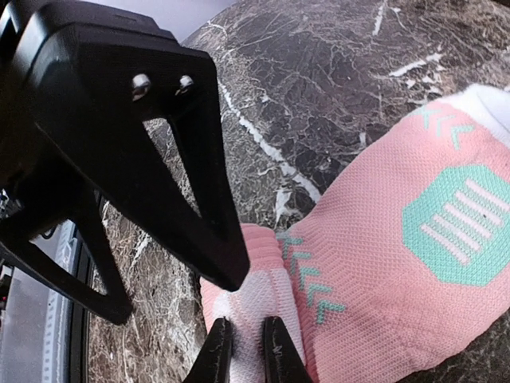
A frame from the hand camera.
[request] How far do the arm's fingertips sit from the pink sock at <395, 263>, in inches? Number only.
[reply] 2.3
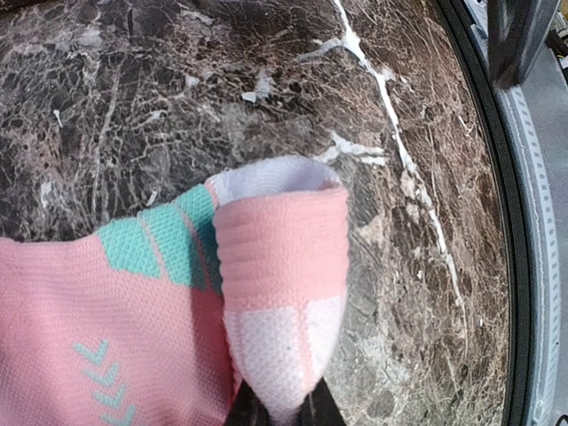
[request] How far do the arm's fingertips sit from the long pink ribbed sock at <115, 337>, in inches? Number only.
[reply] 2.2
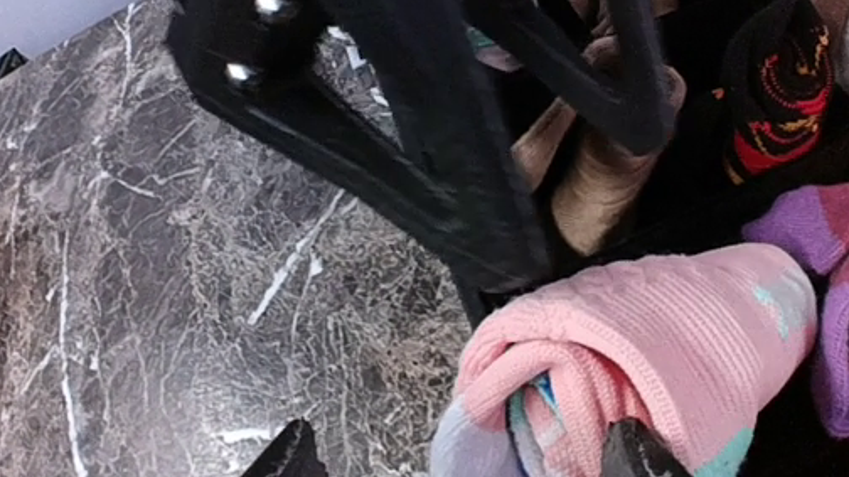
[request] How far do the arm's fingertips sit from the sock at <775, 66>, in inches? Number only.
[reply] 5.5
